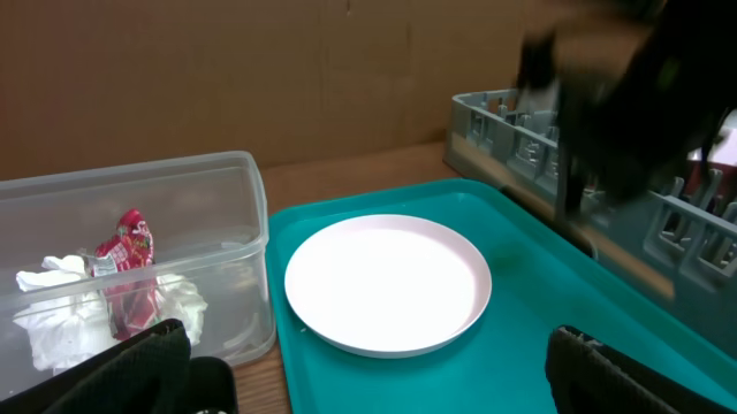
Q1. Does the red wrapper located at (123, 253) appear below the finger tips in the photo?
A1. No.

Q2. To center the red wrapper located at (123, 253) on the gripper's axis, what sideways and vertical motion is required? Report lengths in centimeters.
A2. Move the gripper 21.9 cm to the left and 11.1 cm down.

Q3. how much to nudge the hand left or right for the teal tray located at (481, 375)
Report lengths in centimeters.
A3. Just about 8.3 cm to the right.

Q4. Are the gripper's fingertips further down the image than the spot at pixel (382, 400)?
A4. No.

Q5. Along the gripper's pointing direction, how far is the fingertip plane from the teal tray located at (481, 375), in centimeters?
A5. It's 12.2 cm.

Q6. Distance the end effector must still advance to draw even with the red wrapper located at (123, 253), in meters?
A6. 0.208 m in the pointing direction.

